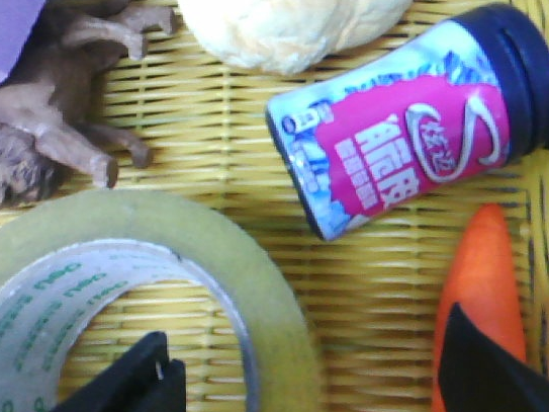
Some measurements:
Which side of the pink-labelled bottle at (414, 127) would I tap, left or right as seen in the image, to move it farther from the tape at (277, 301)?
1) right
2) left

2

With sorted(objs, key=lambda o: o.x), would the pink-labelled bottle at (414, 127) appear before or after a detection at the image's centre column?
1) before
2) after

2

